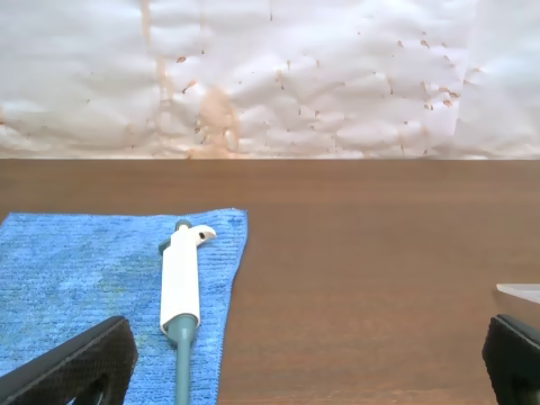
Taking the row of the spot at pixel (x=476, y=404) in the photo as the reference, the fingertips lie above it.
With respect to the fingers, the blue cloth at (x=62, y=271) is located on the left.
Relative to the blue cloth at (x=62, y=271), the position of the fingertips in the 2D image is lower.
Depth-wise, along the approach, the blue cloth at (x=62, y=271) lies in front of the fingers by 20.2 centimetres.
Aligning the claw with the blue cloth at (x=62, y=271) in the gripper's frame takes 24.8 centimetres left and 14.5 centimetres down.
